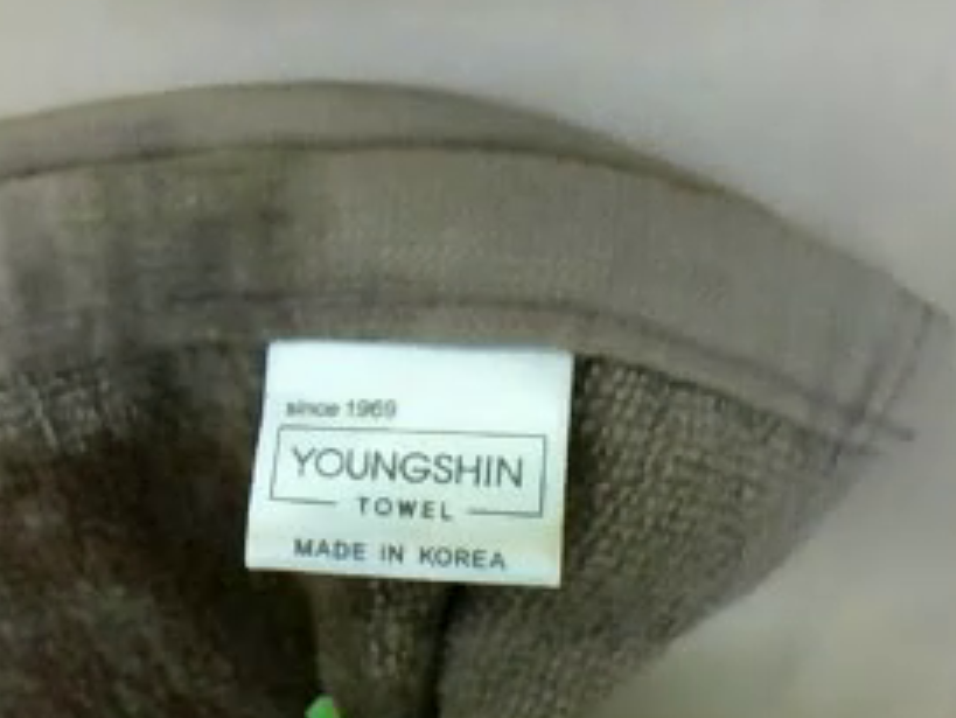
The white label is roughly 0.03 m across.
